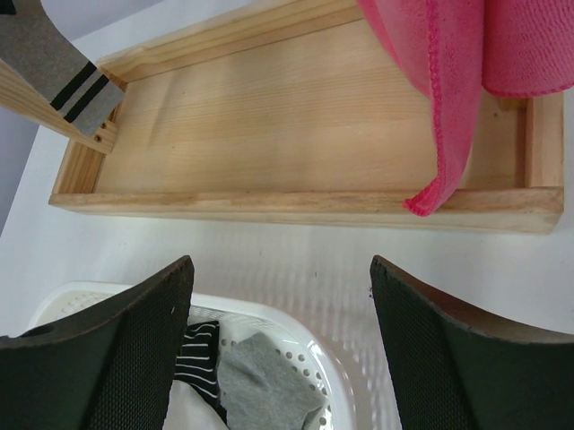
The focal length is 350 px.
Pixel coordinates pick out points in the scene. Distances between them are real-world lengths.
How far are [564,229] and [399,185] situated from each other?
0.375 ft

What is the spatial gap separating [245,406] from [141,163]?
34.0 cm

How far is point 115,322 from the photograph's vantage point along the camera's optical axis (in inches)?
3.25

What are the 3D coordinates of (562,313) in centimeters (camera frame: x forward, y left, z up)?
(22.0, -17.6, -6.2)

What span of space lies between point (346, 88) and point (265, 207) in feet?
0.492

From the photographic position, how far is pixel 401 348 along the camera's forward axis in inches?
4.32

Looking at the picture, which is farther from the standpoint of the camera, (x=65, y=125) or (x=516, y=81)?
(x=65, y=125)

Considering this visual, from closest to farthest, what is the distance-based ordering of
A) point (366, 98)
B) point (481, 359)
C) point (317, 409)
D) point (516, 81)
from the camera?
1. point (481, 359)
2. point (516, 81)
3. point (317, 409)
4. point (366, 98)

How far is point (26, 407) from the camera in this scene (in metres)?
0.057

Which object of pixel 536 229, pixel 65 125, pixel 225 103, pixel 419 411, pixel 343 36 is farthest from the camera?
pixel 65 125

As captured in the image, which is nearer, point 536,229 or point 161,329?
point 161,329

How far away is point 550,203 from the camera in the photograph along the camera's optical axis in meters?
0.195

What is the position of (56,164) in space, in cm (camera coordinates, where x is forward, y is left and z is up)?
(61.2, 40.3, 9.1)

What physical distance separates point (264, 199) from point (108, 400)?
9.04 inches

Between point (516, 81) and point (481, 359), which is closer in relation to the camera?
point (481, 359)

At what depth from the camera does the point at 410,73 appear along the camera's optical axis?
258mm

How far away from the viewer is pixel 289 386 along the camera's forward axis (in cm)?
27.9

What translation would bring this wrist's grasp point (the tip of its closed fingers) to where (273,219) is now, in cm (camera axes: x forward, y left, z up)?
(18.0, 0.9, 1.7)

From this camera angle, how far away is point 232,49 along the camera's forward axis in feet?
1.443

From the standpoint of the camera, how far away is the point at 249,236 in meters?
0.360

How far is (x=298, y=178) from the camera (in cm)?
34.4

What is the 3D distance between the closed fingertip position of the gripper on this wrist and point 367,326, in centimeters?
16.0

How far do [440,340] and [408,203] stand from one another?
15.2cm

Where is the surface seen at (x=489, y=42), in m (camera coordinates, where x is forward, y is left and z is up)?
(0.138, -0.081, 0.069)

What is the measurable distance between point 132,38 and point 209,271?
1.564ft

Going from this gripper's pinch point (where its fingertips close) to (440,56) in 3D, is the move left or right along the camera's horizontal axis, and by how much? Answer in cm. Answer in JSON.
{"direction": "right", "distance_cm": 5.2}

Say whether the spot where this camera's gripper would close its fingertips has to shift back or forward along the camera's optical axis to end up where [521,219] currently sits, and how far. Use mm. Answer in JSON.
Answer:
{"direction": "forward", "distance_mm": 63}
